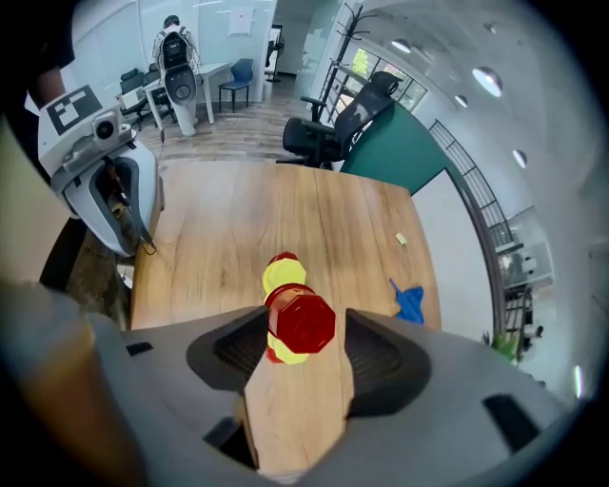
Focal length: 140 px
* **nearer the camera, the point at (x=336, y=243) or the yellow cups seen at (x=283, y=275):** yellow cups seen at (x=283, y=275)
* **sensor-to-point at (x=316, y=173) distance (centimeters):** 47.1
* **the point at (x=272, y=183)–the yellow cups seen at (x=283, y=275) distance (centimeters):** 32.9
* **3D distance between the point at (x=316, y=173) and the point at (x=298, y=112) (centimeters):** 253.0
